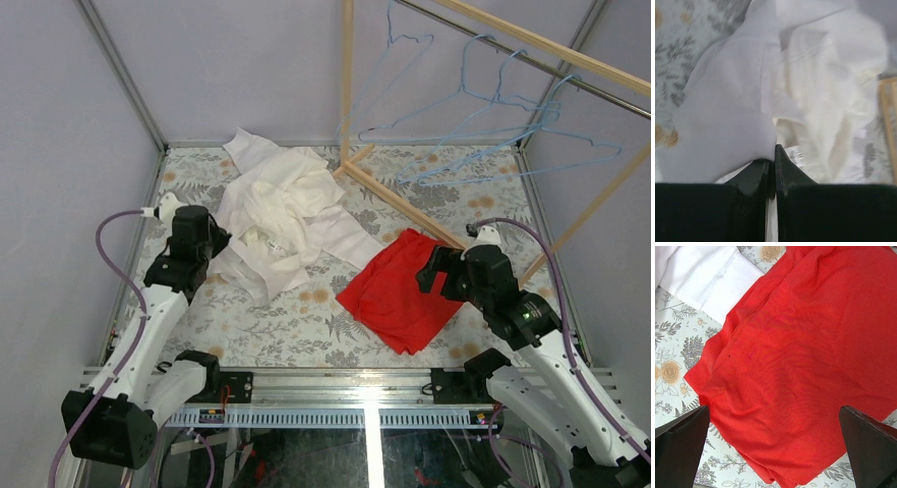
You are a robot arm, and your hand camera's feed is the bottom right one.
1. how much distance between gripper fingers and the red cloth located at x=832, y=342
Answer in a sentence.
The separation between the fingertips and the red cloth located at x=832, y=342 measures 0.158 m.
